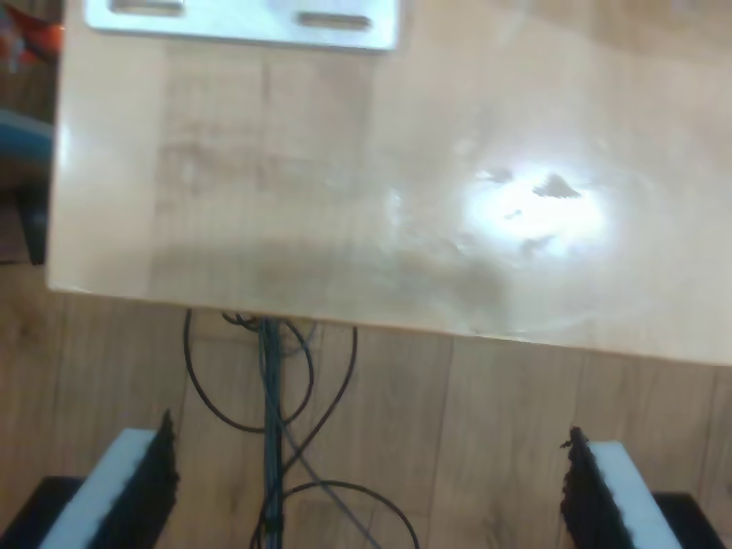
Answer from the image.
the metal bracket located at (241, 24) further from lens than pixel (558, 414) No.
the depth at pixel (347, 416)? 109.4 centimetres.
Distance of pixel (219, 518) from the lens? 113.1 centimetres.
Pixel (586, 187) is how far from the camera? 29.9 centimetres.
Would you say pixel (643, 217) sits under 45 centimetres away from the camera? Yes.
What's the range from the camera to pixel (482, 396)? 108.5 centimetres.
